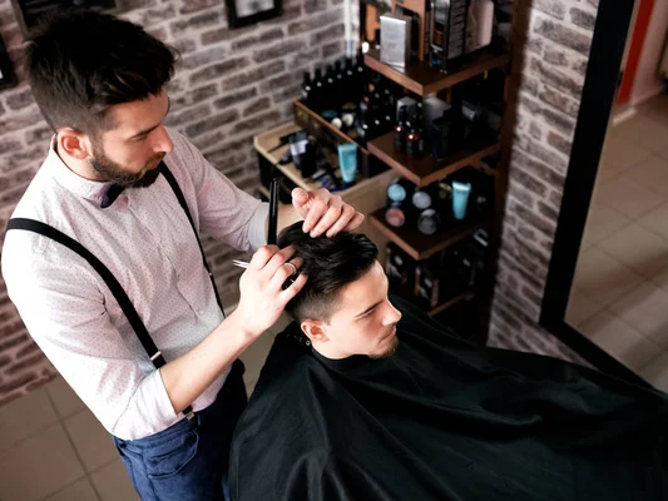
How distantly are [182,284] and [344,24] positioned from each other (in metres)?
2.01

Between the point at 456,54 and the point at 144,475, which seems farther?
the point at 456,54

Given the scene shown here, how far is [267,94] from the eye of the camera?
10.9ft

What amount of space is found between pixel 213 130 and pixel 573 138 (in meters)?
1.71

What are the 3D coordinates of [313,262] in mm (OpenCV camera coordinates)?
(-52, 31, 1723)

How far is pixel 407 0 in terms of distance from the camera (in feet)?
8.06

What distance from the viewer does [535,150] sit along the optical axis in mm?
2565

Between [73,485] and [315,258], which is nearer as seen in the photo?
[315,258]

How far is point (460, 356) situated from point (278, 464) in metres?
0.71

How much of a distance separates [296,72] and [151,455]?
211cm

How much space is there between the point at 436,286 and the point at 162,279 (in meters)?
1.64

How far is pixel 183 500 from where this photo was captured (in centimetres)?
204

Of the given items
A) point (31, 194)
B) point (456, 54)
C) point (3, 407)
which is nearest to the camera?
point (31, 194)

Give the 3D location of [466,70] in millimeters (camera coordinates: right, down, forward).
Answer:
(480, -649, 2408)

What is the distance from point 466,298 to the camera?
3.28 meters

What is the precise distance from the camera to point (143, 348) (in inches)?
71.2

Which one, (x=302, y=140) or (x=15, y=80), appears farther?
(x=302, y=140)

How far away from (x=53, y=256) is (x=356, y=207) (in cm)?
170

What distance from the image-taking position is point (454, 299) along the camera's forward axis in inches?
127

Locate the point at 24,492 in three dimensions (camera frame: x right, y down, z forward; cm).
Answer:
(-141, 110, 304)

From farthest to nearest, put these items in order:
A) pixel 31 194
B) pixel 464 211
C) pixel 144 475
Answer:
1. pixel 464 211
2. pixel 144 475
3. pixel 31 194

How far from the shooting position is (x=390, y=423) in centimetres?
200

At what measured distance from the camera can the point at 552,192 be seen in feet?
8.50
